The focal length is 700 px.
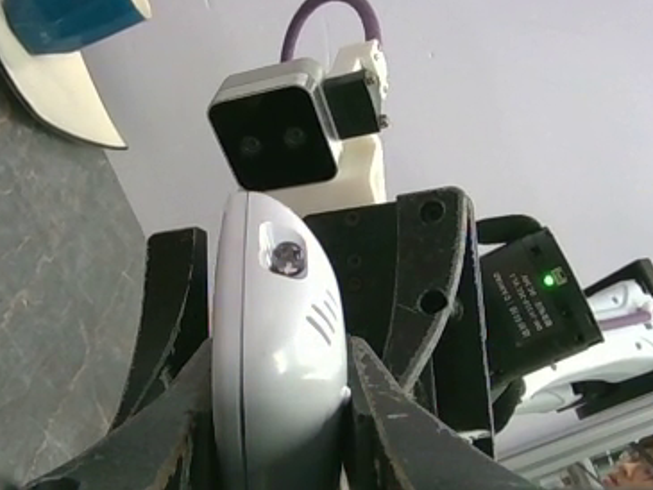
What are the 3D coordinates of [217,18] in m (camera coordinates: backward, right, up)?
(-0.765, -0.119, 0.246)

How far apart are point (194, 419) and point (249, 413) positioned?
0.046ft

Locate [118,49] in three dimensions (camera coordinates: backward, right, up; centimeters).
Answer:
(-76.6, -22.9, 21.5)

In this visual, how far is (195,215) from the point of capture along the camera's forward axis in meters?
0.800

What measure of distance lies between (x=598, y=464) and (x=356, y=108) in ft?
3.127

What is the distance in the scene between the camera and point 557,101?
0.782m

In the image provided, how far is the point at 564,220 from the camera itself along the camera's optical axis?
0.807 meters

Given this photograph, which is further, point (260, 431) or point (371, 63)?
point (371, 63)

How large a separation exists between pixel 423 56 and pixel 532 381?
0.466 m

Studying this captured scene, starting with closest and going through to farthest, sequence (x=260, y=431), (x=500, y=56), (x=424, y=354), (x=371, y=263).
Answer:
(x=260, y=431)
(x=424, y=354)
(x=371, y=263)
(x=500, y=56)

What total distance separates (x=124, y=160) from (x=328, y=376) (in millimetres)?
733

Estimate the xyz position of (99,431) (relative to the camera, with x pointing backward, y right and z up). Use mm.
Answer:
(-492, -163, -134)

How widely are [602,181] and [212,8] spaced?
472 millimetres

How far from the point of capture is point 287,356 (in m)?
0.092

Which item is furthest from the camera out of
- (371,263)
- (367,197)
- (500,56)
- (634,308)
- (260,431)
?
(500,56)

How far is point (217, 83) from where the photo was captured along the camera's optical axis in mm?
777

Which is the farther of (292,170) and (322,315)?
(292,170)

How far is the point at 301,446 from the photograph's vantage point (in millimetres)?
95

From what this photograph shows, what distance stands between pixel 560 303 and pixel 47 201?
430 millimetres

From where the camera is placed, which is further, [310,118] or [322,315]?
[310,118]

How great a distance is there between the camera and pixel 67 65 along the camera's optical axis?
0.705 metres

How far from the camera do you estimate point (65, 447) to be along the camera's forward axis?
442 millimetres

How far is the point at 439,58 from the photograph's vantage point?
30.48 inches
